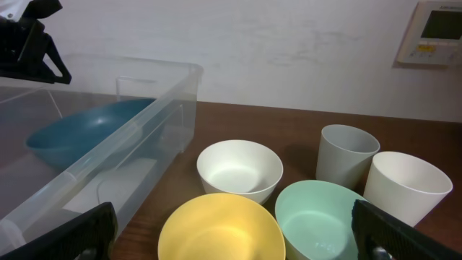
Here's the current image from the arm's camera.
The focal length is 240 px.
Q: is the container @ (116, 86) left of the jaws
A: yes
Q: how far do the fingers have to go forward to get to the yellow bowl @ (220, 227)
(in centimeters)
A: about 13.3 cm
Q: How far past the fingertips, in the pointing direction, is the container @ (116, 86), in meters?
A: about 0.380 m
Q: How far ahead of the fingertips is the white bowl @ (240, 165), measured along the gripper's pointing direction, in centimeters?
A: about 25.0 cm
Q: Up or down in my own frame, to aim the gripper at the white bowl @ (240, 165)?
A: down
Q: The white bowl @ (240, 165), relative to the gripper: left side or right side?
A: right
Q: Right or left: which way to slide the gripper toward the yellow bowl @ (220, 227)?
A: left
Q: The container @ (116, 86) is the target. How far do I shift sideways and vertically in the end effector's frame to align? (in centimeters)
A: left by 22.4 cm, then down by 4.3 cm
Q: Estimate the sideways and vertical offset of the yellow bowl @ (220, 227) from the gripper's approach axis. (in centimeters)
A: left by 1.1 cm, then down by 15.2 cm
